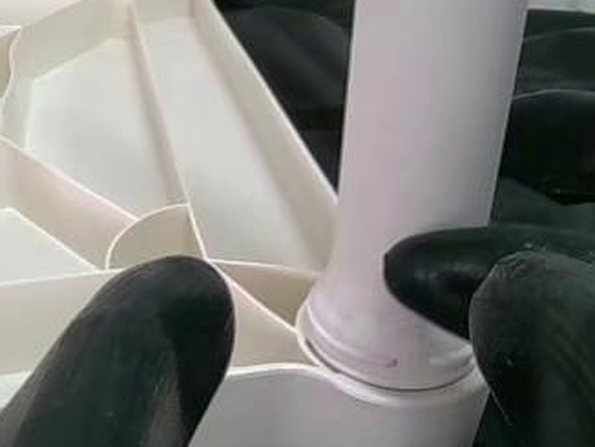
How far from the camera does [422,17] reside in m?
0.128

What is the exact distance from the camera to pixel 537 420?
3.19 inches

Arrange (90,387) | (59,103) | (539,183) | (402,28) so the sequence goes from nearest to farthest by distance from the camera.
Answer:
(90,387) → (402,28) → (539,183) → (59,103)

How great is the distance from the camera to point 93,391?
6.6 cm

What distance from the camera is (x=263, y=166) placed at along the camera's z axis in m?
0.283

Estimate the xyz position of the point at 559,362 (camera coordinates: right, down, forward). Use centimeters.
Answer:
(2.6, 1.4, 7.4)

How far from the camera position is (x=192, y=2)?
45.7cm

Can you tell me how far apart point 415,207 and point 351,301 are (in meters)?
0.027

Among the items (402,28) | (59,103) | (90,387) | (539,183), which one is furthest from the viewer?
(59,103)

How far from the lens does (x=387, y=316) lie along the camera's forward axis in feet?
0.506

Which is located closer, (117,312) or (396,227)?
(117,312)

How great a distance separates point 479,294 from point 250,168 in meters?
0.196

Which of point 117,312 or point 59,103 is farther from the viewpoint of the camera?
point 59,103

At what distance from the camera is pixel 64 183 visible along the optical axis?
0.230 meters

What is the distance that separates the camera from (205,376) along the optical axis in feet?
0.297

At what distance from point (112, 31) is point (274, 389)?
0.306 m

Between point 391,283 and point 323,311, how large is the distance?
0.022 m

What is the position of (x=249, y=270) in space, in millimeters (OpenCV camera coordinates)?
(-14, 14, 209)

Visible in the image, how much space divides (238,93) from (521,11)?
21.6cm

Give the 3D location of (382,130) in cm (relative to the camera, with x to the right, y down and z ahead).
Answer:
(1.6, -1.7, 14.0)

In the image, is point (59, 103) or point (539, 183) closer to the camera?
point (539, 183)

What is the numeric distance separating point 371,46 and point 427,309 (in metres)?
0.051

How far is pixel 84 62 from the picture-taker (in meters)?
0.397
